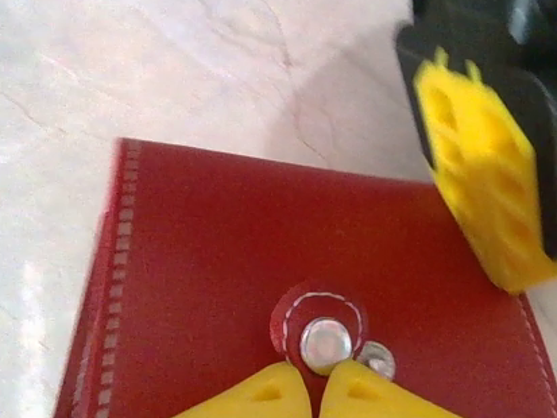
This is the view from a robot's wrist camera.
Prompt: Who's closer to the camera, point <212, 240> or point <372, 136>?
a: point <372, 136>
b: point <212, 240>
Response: b: point <212, 240>

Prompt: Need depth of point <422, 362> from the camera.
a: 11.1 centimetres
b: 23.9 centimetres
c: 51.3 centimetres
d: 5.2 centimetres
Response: a: 11.1 centimetres

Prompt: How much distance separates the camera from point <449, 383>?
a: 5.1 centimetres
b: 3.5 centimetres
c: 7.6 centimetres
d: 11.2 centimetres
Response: d: 11.2 centimetres

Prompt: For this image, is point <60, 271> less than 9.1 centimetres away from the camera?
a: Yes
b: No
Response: b: No

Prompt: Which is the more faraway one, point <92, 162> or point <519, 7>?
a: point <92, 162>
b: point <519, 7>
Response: a: point <92, 162>

